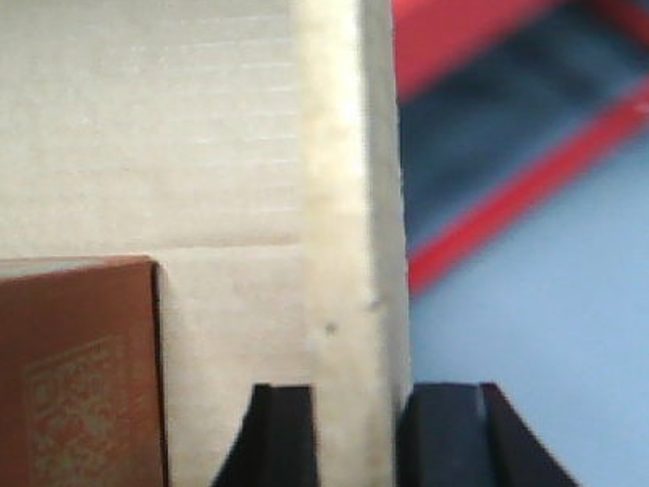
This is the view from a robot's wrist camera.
Point (x=131, y=253) has a depth from the camera of 24.8 centimetres.
Point (x=588, y=237) appears at a camera distance of 104.1 centimetres.
Point (x=142, y=57) lies at roughly 26.0 centimetres from the camera.
The scene depth at point (x=284, y=104) is 25.8 centimetres.
